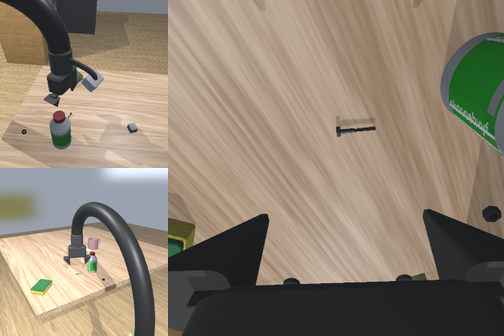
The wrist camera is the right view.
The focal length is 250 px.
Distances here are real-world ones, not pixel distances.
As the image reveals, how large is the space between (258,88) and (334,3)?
0.068 meters

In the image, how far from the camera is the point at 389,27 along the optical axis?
0.468 feet

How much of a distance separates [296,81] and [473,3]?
0.366ft

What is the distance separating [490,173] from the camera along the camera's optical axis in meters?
0.192

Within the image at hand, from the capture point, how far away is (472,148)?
18.2 centimetres

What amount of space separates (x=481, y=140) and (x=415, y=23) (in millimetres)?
96

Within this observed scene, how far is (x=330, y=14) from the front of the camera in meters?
0.140

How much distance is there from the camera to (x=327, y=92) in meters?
0.163

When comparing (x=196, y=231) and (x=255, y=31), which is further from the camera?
(x=196, y=231)

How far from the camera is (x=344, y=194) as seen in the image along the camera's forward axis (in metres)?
0.206

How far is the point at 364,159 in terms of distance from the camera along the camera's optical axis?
0.188 metres

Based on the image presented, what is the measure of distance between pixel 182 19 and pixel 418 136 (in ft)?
0.536

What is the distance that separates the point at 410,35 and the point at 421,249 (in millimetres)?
189

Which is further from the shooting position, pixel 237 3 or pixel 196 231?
pixel 196 231

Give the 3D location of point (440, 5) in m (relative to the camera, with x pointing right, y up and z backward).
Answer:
(0.059, 0.092, -0.136)

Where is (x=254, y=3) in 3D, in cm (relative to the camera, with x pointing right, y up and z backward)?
(-4.5, 9.1, -13.9)

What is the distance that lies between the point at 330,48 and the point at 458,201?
0.160m

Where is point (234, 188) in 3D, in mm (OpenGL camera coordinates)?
(-83, -17, -204)

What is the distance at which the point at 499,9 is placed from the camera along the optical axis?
0.447 feet

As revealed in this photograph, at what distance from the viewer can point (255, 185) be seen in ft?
0.664
